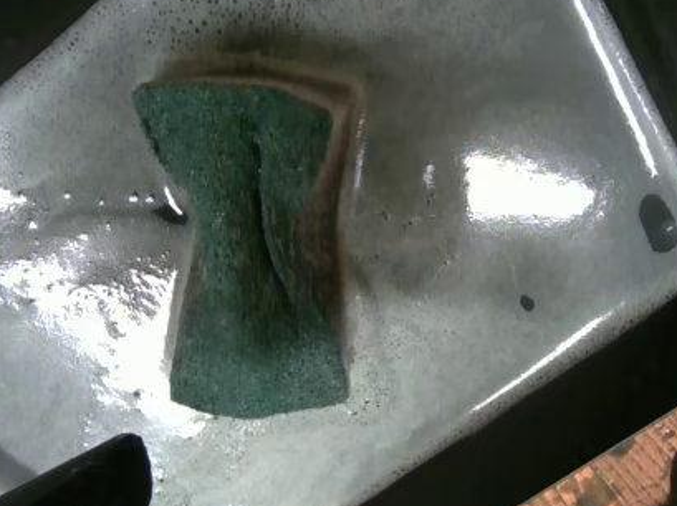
Wrist camera up/down from the gripper axis toward the sponge at pixel (249, 141): up
L/R offset from the jaws to the sponge at pixel (249, 141): 3.7 cm to the left
gripper approach distance the sponge at pixel (249, 141): 5.6 cm
